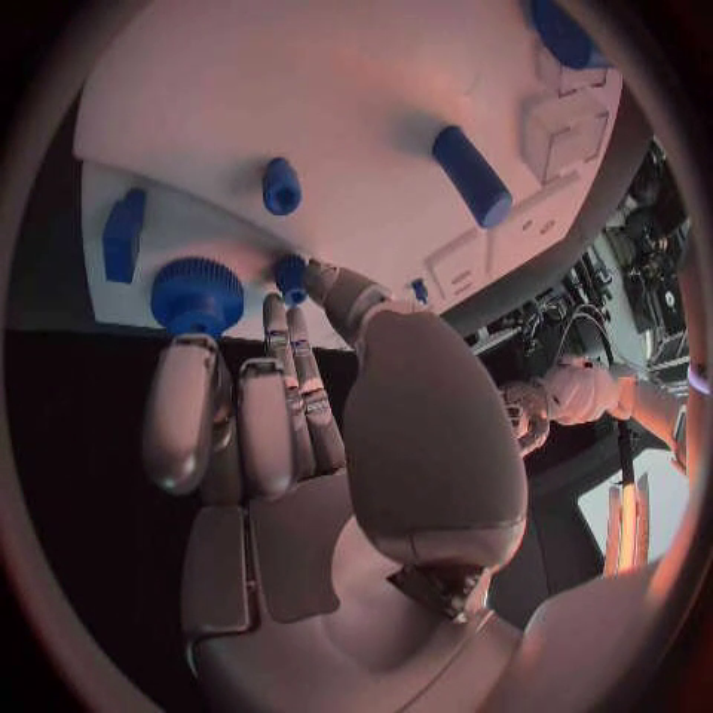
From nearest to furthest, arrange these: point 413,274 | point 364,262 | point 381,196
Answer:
point 381,196 → point 364,262 → point 413,274

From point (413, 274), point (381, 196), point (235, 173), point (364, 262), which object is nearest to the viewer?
point (235, 173)

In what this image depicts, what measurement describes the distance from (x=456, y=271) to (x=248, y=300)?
0.639 feet

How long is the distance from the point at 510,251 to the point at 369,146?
221 mm

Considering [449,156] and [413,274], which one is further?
[413,274]

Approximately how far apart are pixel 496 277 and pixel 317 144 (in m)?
0.297

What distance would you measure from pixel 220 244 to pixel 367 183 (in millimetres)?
76

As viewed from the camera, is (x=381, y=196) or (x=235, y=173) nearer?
(x=235, y=173)

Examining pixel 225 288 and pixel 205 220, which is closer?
pixel 205 220

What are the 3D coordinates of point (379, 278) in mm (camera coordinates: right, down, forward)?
(25, -53, 167)

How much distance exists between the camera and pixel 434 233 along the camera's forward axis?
0.430 ft

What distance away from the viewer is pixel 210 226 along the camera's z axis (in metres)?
0.071

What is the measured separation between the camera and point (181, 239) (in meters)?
0.069

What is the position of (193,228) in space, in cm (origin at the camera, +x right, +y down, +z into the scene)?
(-7.1, -4.6, 6.6)

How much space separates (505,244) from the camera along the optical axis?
163mm

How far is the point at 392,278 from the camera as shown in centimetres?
17.4

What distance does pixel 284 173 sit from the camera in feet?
0.172

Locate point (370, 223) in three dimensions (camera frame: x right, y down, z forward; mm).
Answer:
(11, -59, 102)

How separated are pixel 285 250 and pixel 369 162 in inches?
2.28

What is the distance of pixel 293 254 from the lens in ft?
0.357

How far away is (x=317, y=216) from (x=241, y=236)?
39 millimetres

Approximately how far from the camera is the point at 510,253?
7.24 inches

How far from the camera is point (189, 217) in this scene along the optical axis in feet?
0.201
